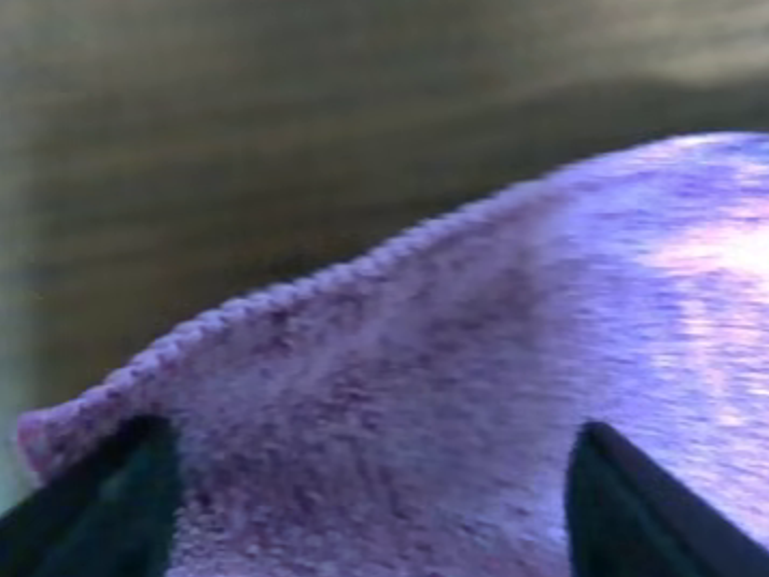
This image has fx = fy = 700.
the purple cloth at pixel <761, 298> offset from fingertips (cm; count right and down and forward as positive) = (6.3, -1.1, 2.2)
